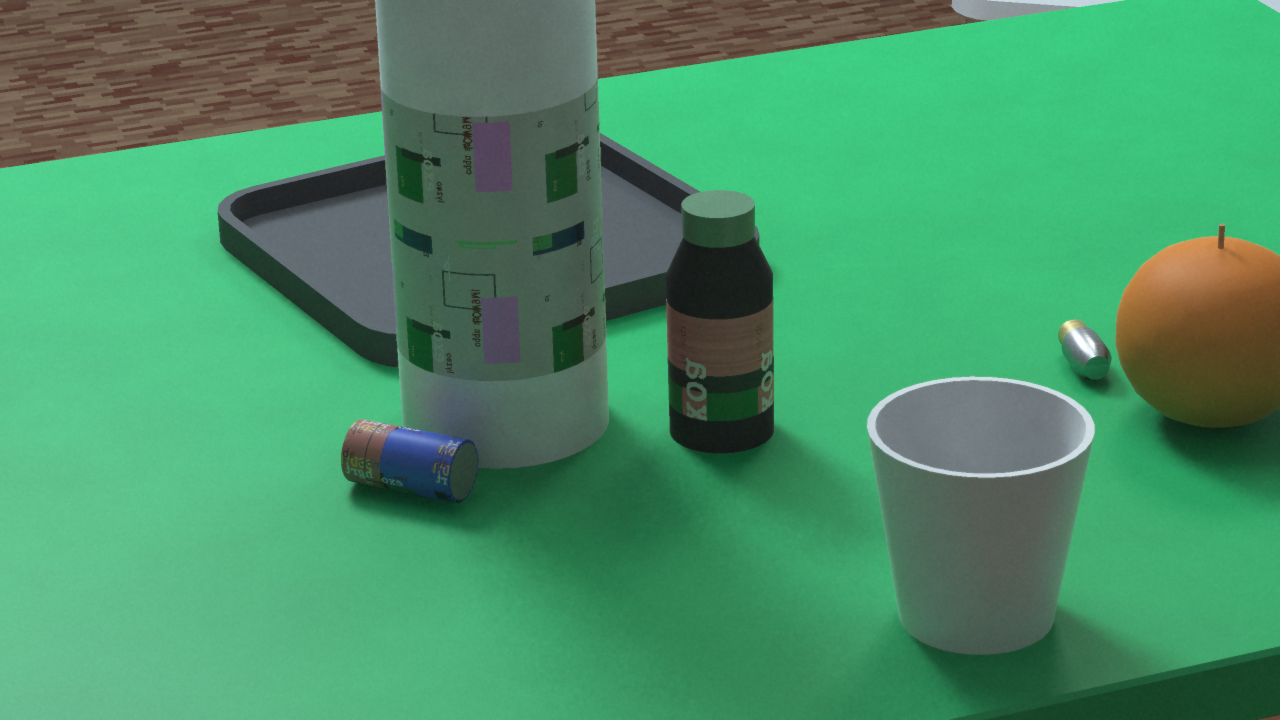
Query: what depth is the cup at pixel x=979, y=526 at
Give it in feet.
Result: Along the camera's viewing axis, the cup at pixel x=979, y=526 is 3.7 feet out.
Query: Looking at this photo, what's the depth of the battery at pixel x=409, y=460? Give it in feet.
Result: The camera is separated from the battery at pixel x=409, y=460 by 4.2 feet.
Query: I want to know how far the bottle at pixel x=720, y=328 is from the camera. Give it in feet.
Result: The depth of the bottle at pixel x=720, y=328 is 4.2 feet.
Query: the plug at pixel x=1084, y=350 further from lens than point x=18, y=0
Answer yes or no.
Result: No
Query: Camera-to-point x=870, y=621 range? Give it in feet.
Result: The distance from the camera to point x=870, y=621 is 3.9 feet.
